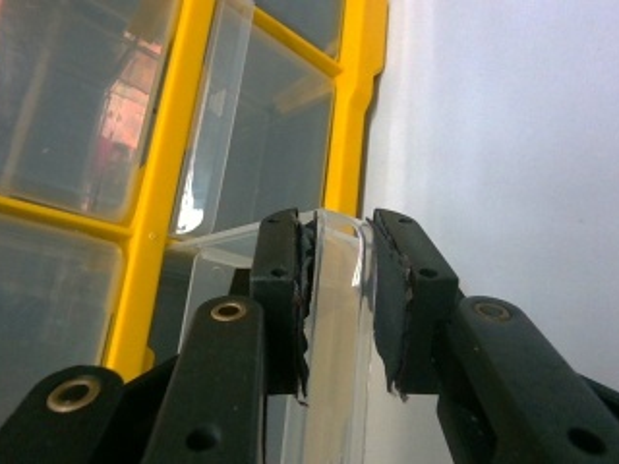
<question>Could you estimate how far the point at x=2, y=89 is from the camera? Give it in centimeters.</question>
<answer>13.3 cm from the camera.</answer>
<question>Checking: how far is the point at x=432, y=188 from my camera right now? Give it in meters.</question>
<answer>Somewhere near 0.206 m.</answer>
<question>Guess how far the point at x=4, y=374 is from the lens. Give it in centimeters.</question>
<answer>Depth: 12.5 cm.</answer>
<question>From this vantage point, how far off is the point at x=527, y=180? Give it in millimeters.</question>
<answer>It's 173 mm away.</answer>
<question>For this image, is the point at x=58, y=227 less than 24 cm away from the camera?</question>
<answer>yes</answer>
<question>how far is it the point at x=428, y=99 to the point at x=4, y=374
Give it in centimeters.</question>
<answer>About 21.4 cm apart.</answer>
